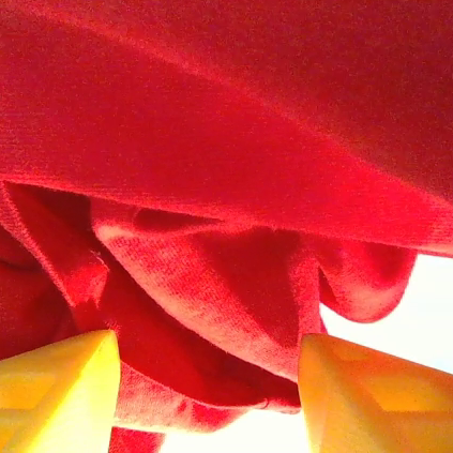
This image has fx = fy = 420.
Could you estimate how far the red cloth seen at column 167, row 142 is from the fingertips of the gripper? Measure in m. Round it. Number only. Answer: 0.05
